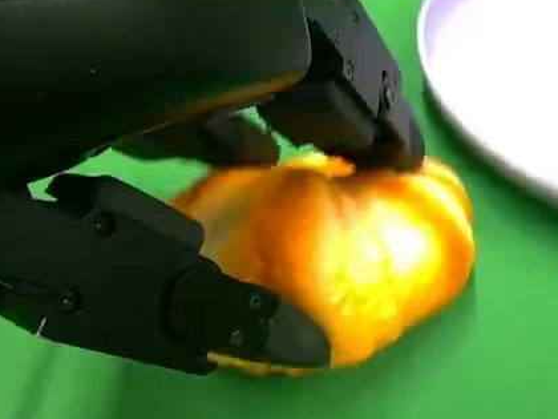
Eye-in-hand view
Report the point-to-point distance between the point at (112, 405) and the bun seen at (347, 252).
95mm
I'd like the distance from the camera to the bun seen at (347, 252).
135mm
What's the distance to the point at (214, 329) from the camera position?
107mm
